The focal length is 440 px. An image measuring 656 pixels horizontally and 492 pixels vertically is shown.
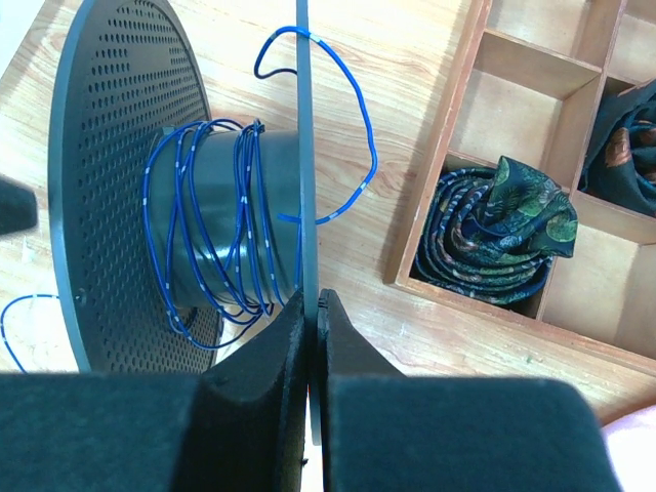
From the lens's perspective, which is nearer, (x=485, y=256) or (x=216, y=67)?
(x=485, y=256)

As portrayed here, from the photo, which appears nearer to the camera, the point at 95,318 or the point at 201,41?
the point at 95,318

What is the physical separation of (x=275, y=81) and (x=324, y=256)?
13.3 centimetres

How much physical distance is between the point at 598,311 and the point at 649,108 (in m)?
0.14

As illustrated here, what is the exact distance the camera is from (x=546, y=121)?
320mm

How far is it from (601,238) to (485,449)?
13.32 inches

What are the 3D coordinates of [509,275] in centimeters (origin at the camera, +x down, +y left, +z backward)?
(1.7, -10.9, -26.1)

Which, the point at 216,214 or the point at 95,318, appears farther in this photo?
the point at 216,214

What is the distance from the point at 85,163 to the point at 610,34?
0.32 meters

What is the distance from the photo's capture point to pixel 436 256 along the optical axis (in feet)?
0.87

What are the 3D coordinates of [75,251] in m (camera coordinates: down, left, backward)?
(0.002, 0.074, -0.130)

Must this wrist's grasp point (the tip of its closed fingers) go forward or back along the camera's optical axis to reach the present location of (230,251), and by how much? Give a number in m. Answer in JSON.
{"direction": "forward", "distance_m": 0.023}

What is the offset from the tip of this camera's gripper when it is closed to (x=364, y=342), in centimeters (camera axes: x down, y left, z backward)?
(0.3, -1.2, 5.1)

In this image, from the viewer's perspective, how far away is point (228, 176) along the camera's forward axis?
0.17 meters

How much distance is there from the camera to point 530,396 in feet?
0.11

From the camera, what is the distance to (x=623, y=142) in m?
0.25

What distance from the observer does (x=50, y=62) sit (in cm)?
31.9

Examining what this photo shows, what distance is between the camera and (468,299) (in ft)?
0.85

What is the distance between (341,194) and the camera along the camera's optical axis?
31.4 cm

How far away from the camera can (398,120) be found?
32.1 cm

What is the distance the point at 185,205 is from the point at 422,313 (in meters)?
0.19

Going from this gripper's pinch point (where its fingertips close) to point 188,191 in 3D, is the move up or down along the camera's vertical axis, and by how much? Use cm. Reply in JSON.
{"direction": "up", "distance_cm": 4.0}

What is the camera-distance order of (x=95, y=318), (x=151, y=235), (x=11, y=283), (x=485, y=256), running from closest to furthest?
(x=95, y=318), (x=151, y=235), (x=485, y=256), (x=11, y=283)

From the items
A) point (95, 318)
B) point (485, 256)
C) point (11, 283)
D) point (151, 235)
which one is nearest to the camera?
point (95, 318)

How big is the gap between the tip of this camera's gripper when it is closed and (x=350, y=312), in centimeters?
16.0

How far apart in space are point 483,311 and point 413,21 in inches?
8.71

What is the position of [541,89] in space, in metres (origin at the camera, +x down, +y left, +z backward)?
(-0.115, -0.157, -0.319)
